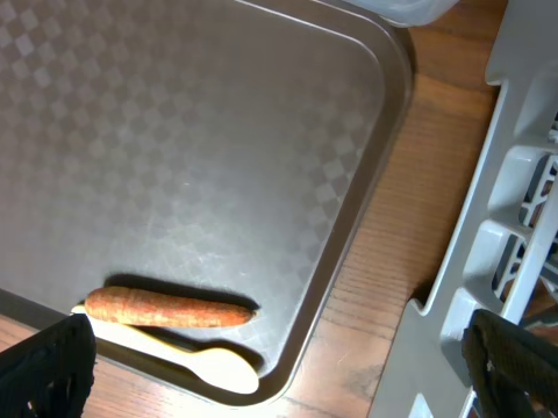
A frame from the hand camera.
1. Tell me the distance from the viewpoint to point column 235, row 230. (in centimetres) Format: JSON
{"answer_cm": 27.8}
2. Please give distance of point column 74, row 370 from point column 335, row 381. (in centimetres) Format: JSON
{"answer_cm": 25.0}
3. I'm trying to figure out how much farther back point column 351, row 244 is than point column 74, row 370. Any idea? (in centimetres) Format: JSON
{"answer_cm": 18.4}
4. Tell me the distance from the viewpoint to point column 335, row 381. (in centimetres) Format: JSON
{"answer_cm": 29.6}
